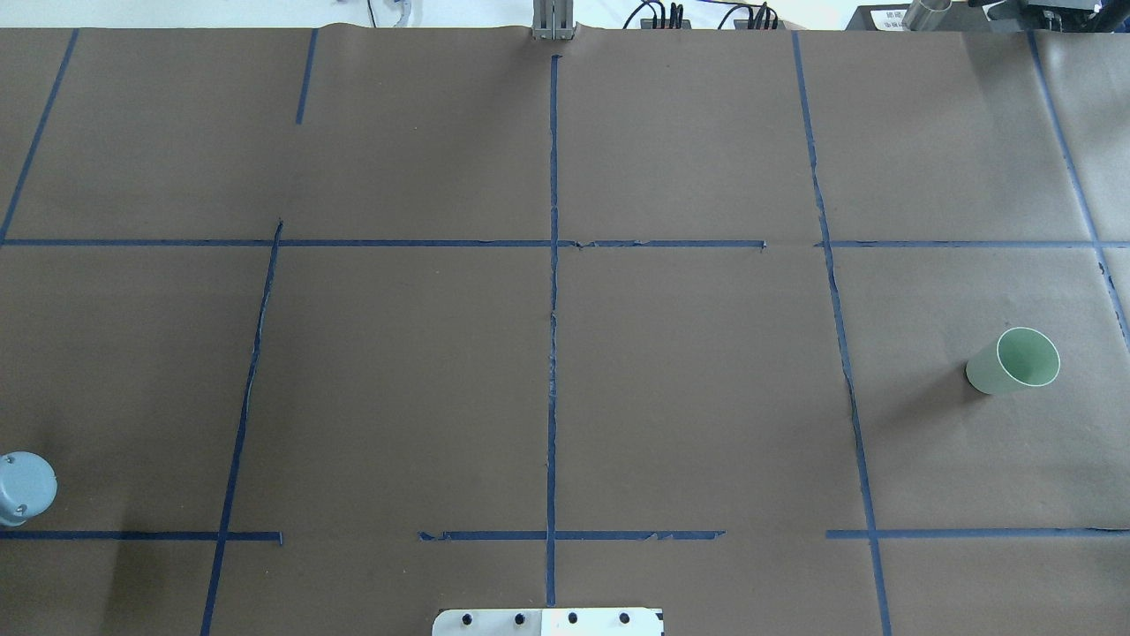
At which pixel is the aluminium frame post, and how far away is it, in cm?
(553, 19), 99.2 cm
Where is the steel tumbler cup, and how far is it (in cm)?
(918, 17), 107.8 cm
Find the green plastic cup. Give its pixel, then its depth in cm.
(1022, 358), 80.2 cm
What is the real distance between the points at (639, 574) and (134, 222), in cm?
86.7
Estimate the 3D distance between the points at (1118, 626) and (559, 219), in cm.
86.4
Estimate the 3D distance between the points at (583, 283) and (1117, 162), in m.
0.85
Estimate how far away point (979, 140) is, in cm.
96.9
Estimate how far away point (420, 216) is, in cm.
91.0
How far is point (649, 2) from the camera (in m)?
1.16
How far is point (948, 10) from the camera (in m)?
1.08
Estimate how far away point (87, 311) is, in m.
0.85
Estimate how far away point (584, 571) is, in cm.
74.1
